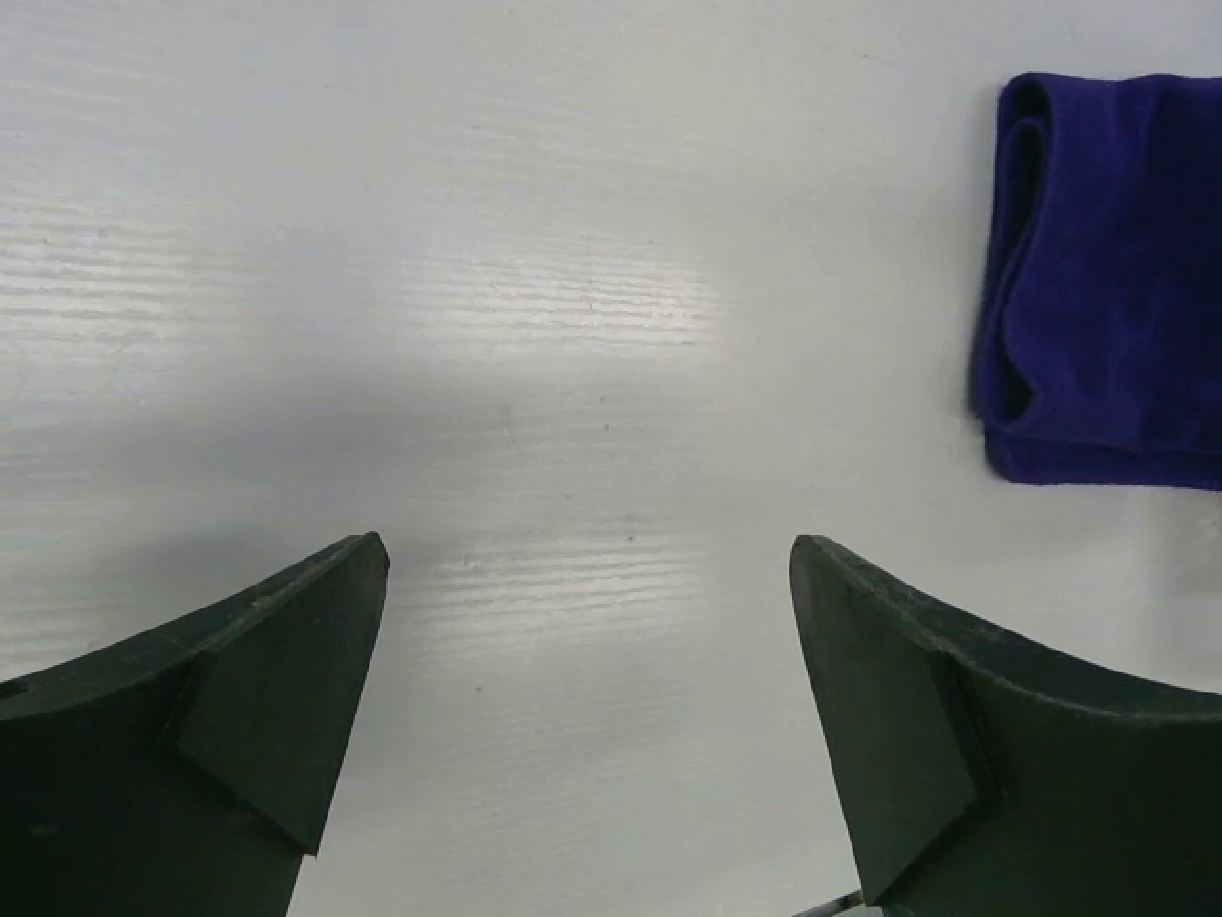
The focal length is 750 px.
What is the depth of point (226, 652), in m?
0.091
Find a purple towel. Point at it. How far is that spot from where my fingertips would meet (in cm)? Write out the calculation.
Where the fingertips would meet: at (586, 551), depth ≈ 14.9 cm
Purple towel: at (1096, 362), depth ≈ 30.5 cm
Forward = object depth − fingertip depth = 30.5 − 14.9 = 15.6 cm
Right of the fingertips ≈ 20.4 cm
Down from the fingertips ≈ -6.0 cm
Straight-line distance = √(forward² + right² + down²) = √(15.6² + 20.4² + (-6.0)²) = 26.4 cm
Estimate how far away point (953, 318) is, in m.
0.284
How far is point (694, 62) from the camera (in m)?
0.220
